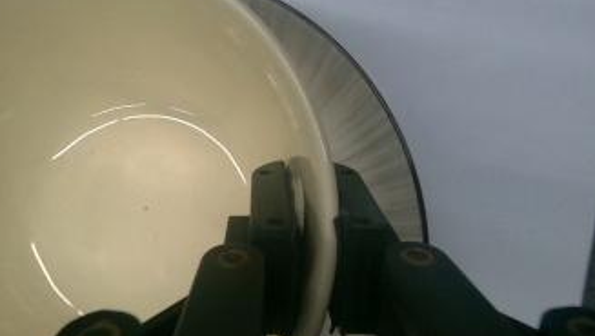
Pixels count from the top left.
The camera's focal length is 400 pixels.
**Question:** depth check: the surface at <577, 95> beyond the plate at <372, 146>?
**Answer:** Yep.

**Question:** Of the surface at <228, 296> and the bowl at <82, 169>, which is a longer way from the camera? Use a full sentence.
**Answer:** Of the surface at <228, 296> and the bowl at <82, 169>, the one with the larger depth is the bowl at <82, 169>.

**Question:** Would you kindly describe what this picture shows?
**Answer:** A dark two-fingered gripper is closed around the rim of a glossy cream bowl, with a grey round-edged object beneath it on a pale surface.

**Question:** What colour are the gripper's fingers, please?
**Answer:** Black

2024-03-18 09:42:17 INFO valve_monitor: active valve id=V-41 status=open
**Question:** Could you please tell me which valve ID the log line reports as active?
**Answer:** The active valve ID is V-41.

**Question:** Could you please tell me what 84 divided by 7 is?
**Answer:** 12

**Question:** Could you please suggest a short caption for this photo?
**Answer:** Gripper holding a bowl's rim

